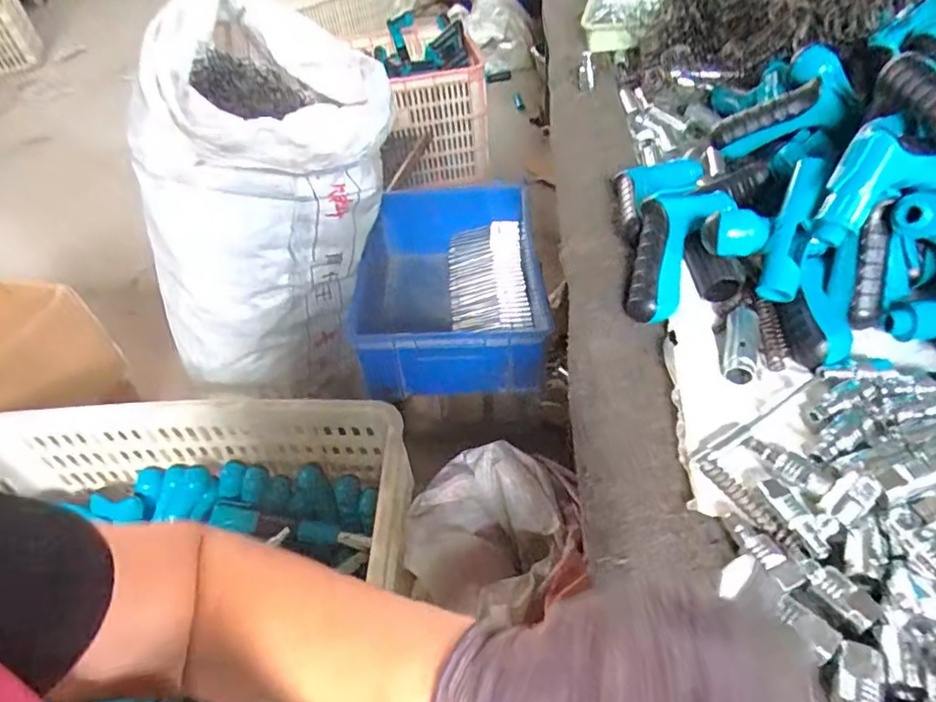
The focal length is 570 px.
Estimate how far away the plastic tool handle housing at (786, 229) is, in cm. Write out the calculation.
Edge pixels: (811, 156), (773, 302)
True size ≈ 12.4 cm
Size in pixels = sqrt((811 - 773)^2 + (302 - 156)^2) = 151 px
Depth = focal length * true size / size in pixels = 570 * 12.4 / 151 = 46.8 cm
